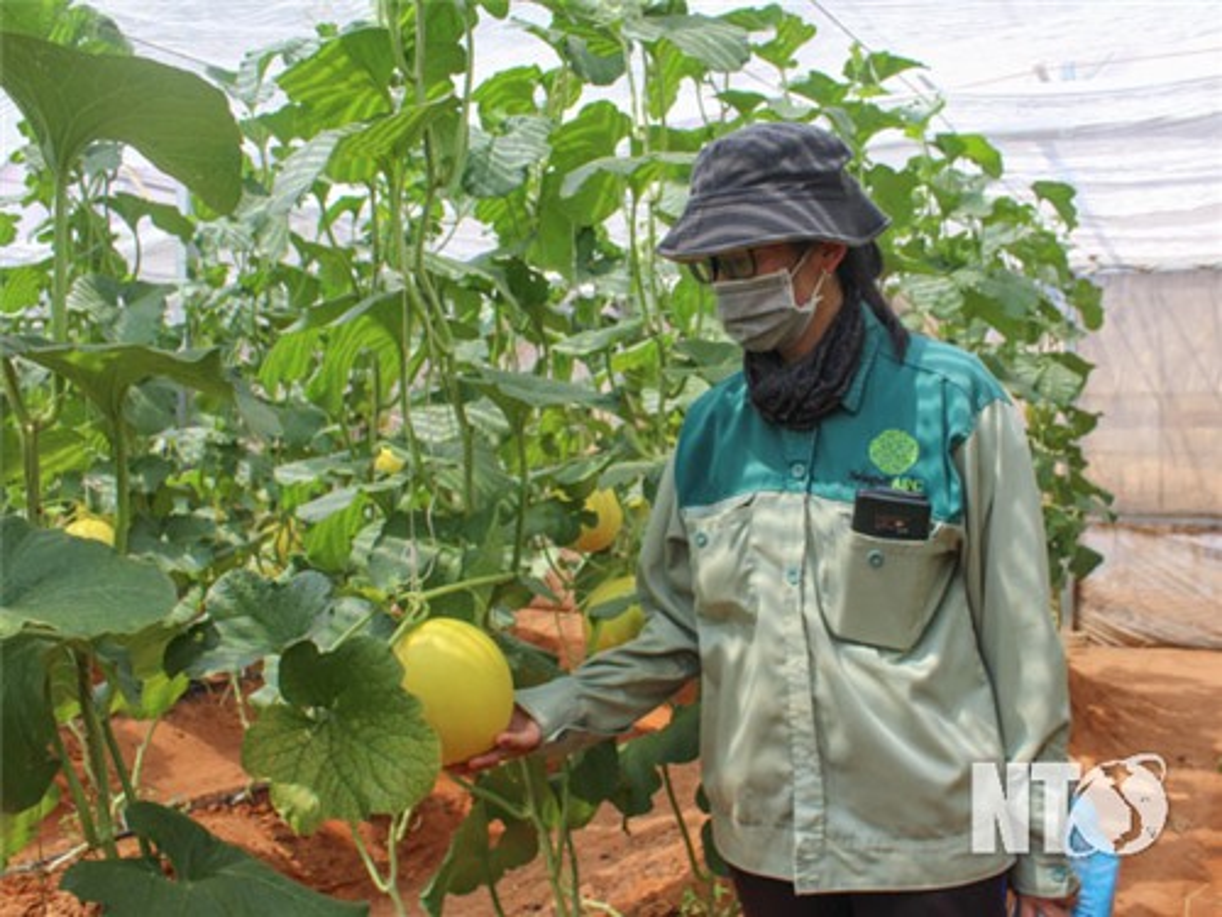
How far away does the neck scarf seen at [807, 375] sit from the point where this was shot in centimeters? 247 cm
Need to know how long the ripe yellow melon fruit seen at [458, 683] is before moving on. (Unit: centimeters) 16 cm
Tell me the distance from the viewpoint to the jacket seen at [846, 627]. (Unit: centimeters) 242 cm
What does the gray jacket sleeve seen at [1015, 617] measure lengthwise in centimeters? 57 cm
